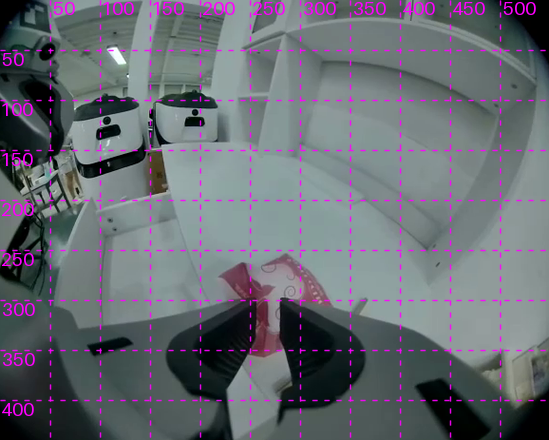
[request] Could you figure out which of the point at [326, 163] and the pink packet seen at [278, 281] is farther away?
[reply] The point at [326, 163].
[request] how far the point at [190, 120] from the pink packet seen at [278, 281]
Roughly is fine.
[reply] 133 cm.
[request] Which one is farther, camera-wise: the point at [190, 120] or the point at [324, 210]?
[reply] The point at [190, 120].
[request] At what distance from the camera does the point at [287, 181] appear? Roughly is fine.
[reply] 42 cm.
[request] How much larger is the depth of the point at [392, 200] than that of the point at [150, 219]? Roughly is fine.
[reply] 12 cm.
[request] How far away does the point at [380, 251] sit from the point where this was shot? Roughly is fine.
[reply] 27 cm.
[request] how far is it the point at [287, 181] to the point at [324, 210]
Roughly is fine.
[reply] 15 cm.
